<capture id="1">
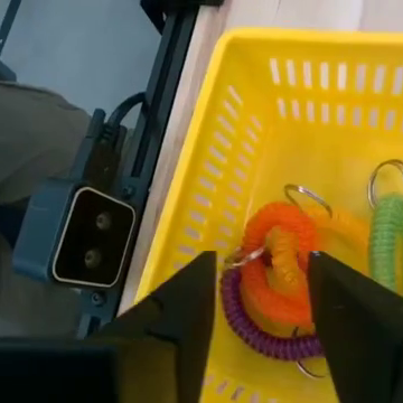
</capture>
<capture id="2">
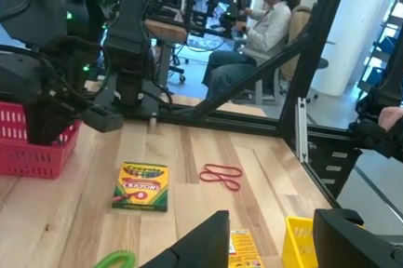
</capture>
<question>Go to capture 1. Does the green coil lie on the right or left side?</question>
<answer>right</answer>
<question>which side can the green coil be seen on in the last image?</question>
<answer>left</answer>
